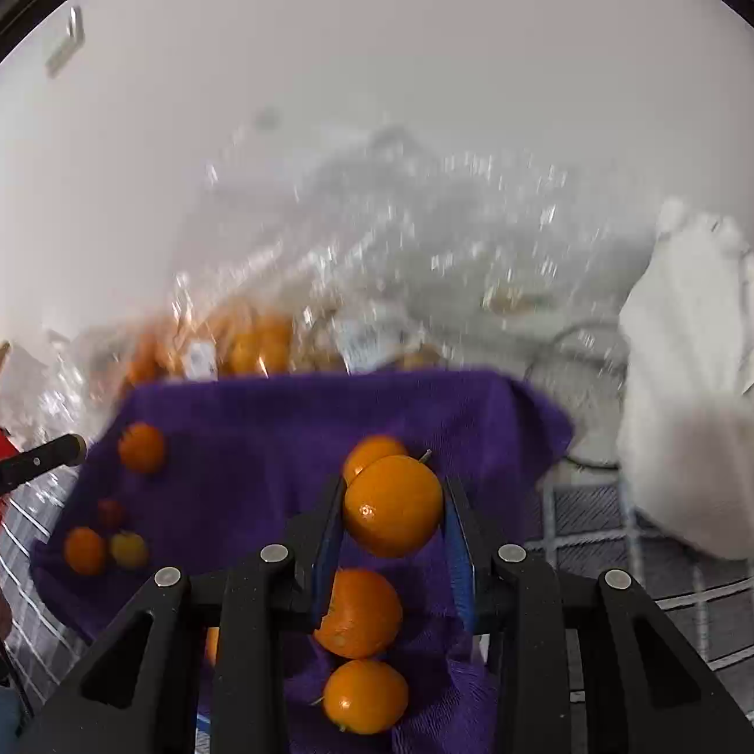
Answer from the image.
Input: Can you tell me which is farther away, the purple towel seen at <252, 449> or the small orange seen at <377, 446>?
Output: The purple towel sits farther back.
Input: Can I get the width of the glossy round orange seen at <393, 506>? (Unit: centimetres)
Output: I'd put it at 3.2 cm.
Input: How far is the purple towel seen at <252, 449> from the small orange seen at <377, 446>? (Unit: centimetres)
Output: It comes to 10.7 cm.
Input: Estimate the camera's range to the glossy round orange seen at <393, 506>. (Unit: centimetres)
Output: The depth is 10.0 cm.
